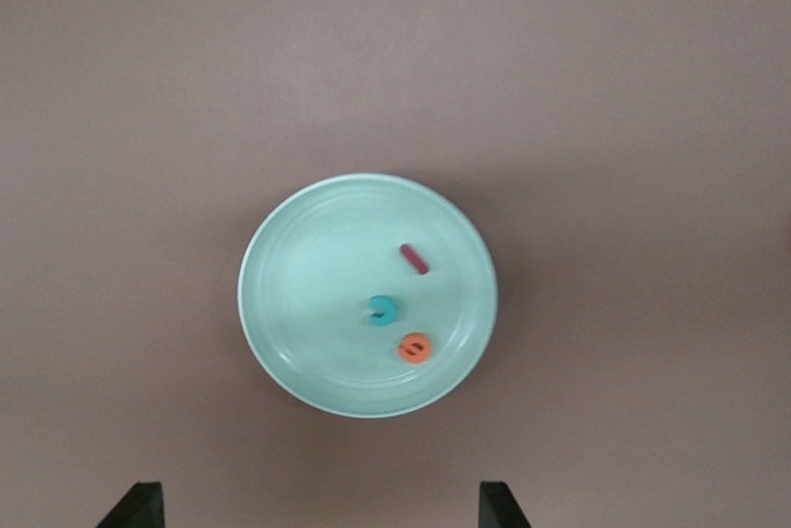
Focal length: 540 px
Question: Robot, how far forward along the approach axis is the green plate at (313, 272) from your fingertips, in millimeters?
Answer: Roughly 265 mm ahead of the tips.

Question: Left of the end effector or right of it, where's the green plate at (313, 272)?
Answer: Confirmed: left.

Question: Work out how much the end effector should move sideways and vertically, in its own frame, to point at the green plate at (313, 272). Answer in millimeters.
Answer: Move 25 mm to the left and 54 mm up.

